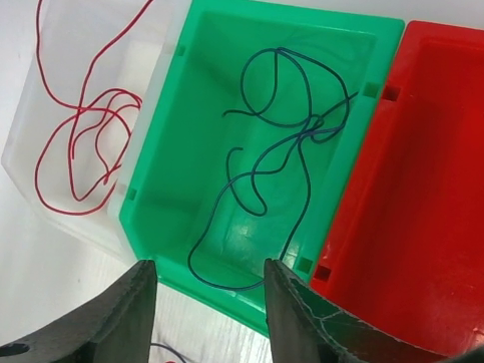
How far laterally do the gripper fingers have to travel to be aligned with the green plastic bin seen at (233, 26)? 1.4 centimeters to the right
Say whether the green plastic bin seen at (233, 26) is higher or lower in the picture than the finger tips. higher
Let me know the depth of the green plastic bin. 24.9 centimeters
